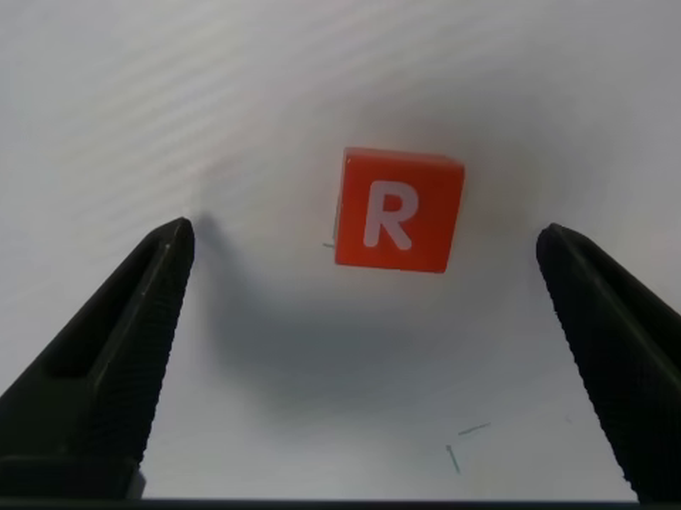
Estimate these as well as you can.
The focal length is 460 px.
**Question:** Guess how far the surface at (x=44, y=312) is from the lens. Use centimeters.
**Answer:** 13.9 centimeters.

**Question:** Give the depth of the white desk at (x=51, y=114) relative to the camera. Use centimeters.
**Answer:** 11.9 centimeters.

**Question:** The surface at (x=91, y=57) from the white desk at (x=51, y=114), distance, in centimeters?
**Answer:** 1.9 centimeters.

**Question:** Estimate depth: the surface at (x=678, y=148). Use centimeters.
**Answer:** 12.6 centimeters.

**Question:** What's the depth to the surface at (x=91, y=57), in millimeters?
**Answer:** 114 millimeters.

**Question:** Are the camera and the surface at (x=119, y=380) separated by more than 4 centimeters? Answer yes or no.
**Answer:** Yes.

